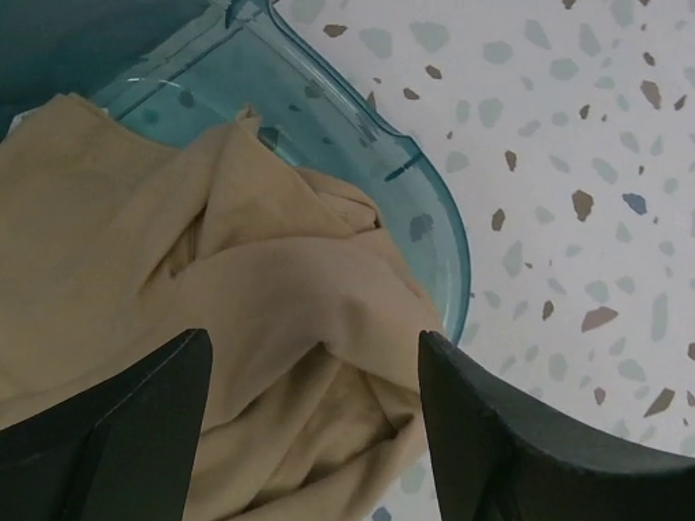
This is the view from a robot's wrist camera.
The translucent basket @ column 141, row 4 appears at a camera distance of 23.3 centimetres.
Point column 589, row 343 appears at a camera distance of 34.0 centimetres.
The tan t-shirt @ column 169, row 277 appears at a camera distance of 22.1 centimetres.
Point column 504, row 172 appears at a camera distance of 32.7 centimetres.
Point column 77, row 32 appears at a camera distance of 23.4 centimetres.
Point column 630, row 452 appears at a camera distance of 6.9 centimetres.
